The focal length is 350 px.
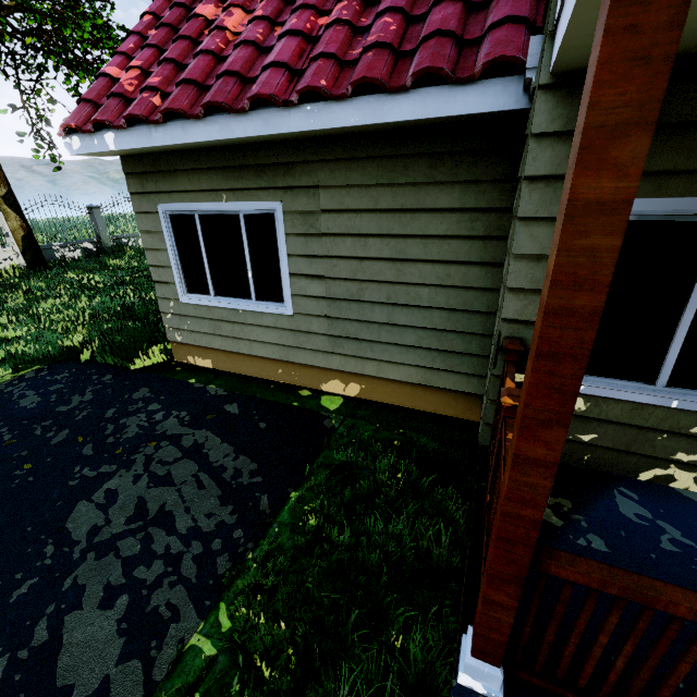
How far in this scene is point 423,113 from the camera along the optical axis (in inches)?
109

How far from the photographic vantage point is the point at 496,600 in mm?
1432

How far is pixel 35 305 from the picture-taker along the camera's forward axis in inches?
336

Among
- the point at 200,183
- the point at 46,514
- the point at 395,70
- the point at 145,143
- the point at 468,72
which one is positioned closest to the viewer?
the point at 468,72

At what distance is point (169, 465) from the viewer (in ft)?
12.0

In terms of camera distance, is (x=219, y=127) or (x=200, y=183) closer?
(x=219, y=127)

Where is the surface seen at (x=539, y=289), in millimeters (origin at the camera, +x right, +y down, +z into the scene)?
(1412, -438, 2574)

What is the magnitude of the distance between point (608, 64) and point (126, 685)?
3418mm

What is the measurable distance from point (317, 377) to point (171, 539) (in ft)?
8.44

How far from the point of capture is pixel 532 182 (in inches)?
92.0

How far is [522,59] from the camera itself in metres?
2.36

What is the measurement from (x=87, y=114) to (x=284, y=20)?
2594 mm

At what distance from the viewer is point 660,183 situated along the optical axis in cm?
209

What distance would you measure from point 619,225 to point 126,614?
3.39 m

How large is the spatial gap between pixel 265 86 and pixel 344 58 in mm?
746

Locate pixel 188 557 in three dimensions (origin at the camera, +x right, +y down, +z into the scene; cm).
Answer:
(-125, 164, 274)

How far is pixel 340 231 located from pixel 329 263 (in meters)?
0.39

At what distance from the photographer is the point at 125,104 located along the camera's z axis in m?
4.03

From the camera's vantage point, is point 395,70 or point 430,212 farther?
point 430,212

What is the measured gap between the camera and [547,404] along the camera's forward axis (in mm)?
1028

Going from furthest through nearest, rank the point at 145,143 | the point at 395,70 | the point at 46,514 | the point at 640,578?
the point at 145,143, the point at 46,514, the point at 395,70, the point at 640,578

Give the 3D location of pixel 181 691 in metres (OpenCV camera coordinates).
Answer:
(-0.97, 1.99, 2.02)

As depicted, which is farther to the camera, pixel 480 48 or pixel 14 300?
pixel 14 300
